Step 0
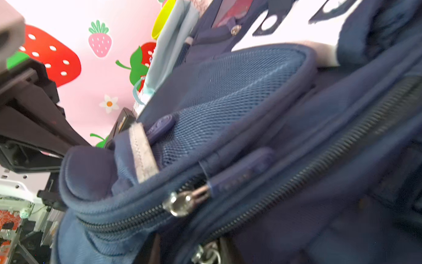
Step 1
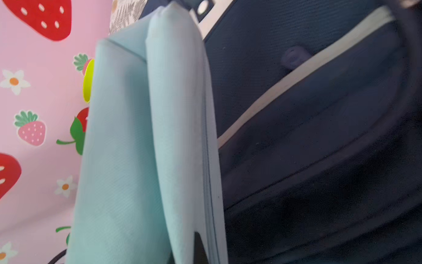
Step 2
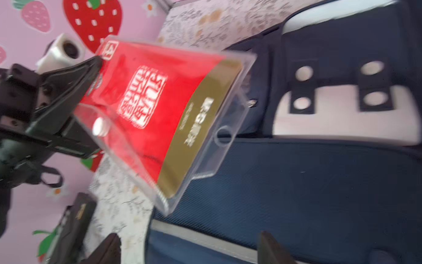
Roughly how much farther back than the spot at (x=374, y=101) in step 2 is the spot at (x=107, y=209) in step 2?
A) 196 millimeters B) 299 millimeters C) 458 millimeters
B)
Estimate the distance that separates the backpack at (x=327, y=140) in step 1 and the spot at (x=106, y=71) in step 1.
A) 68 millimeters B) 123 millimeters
B)
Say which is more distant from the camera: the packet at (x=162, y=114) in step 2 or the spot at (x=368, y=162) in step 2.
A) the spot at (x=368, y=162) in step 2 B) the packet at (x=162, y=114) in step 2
A)
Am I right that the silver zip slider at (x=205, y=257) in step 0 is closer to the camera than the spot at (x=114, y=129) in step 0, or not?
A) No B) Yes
B)
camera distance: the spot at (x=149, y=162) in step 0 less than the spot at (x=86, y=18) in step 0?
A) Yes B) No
A)
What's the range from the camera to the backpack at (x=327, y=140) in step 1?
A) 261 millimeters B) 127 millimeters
B)
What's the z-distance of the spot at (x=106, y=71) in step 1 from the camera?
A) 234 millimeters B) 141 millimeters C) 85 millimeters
C)
